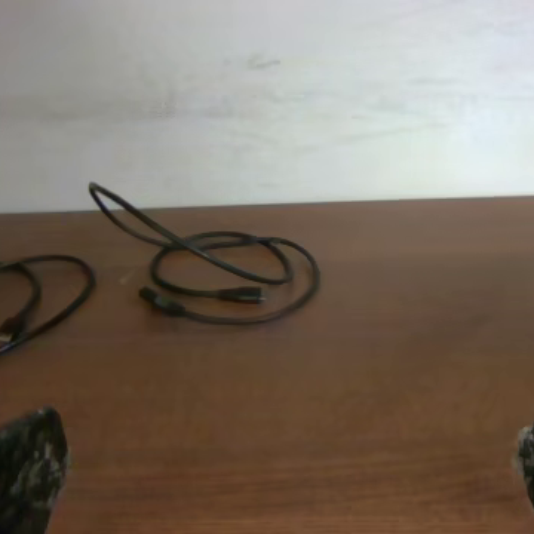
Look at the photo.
How much lateral travel brings the tool tip in line with the small plug at x=246, y=295, in cm? Digits only. Positive means right. Answer: -5.3
Looking down the gripper's axis, how far ahead of the tips is the small plug at x=246, y=295, in cm? Digits only. Answer: 31.3
